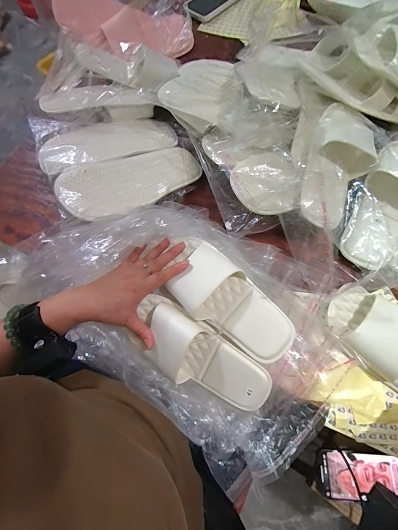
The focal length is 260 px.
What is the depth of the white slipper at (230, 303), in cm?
37.0
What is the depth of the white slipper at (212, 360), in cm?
36.8
